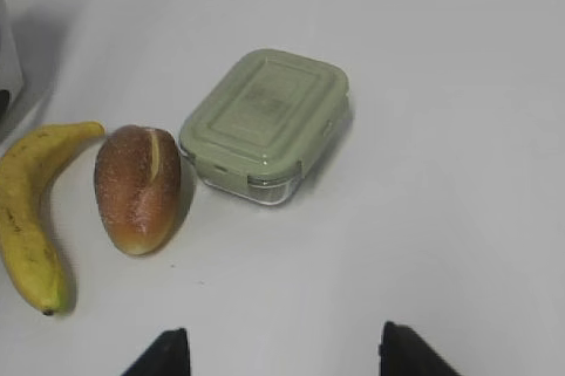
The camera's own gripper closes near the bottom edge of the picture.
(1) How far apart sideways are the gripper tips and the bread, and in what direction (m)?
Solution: 0.102 metres left
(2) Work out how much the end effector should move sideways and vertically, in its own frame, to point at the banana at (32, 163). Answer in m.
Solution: 0.198 metres left; 0.059 metres down
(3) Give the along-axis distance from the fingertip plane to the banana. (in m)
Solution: roughly 0.364 metres
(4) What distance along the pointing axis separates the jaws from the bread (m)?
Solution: roughly 0.309 metres
